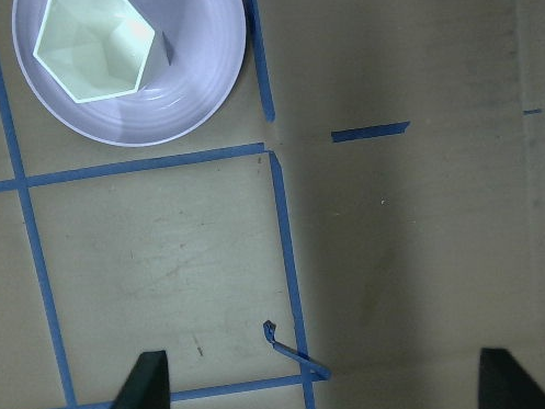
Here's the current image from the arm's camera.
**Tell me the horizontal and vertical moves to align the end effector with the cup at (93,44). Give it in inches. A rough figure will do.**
left by 7 inches / up by 5 inches

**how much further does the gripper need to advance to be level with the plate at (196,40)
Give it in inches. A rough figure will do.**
about 12 inches

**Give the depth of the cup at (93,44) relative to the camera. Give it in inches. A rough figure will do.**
about 17 inches

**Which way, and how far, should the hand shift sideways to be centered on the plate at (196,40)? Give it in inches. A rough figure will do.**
left by 4 inches

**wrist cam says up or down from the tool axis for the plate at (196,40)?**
up

